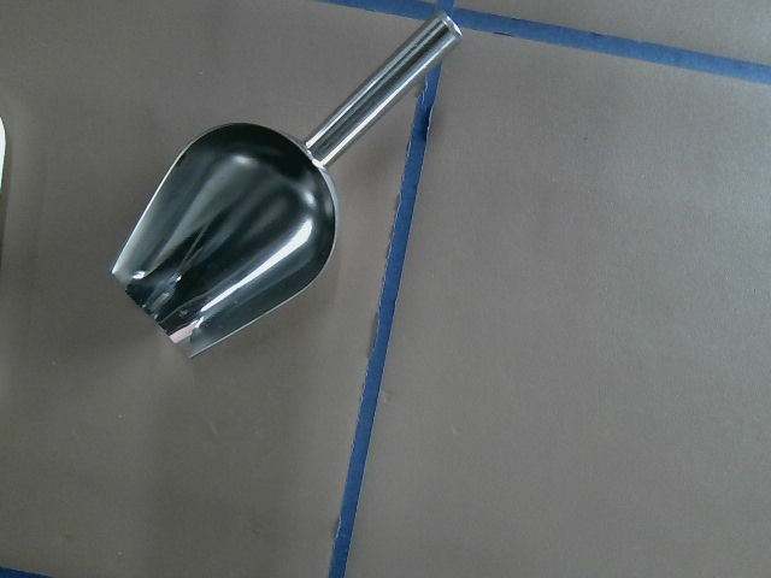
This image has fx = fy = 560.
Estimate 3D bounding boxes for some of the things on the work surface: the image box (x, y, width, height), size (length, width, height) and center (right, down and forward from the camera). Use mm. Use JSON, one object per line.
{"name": "metal scoop", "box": [112, 12, 349, 344], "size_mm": [226, 93, 56], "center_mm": [-55, -57, 306]}

